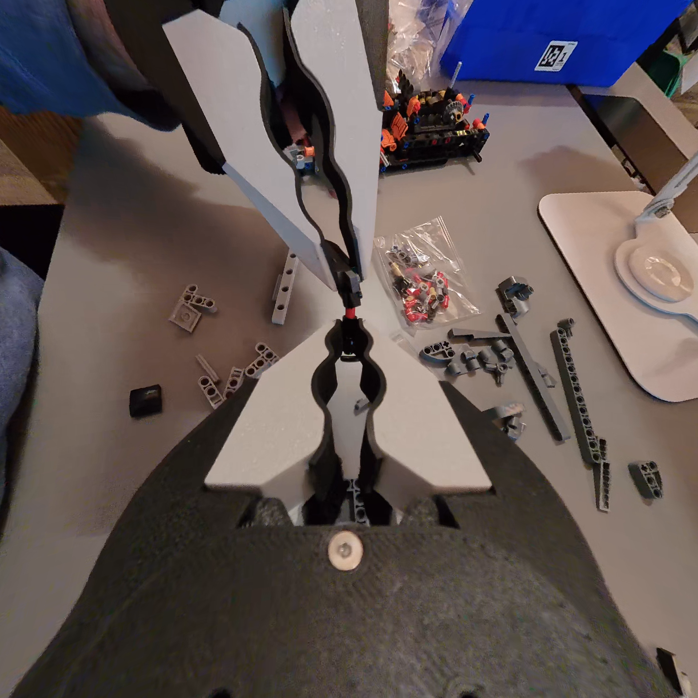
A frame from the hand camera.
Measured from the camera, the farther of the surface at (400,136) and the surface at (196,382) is the surface at (400,136).
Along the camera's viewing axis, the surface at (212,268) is 228mm out.
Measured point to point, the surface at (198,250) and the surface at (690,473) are 406mm apart.
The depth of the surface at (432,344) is 219mm.
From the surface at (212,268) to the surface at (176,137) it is 157mm.
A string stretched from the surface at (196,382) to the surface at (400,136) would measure 289mm.
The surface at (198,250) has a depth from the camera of 233mm.
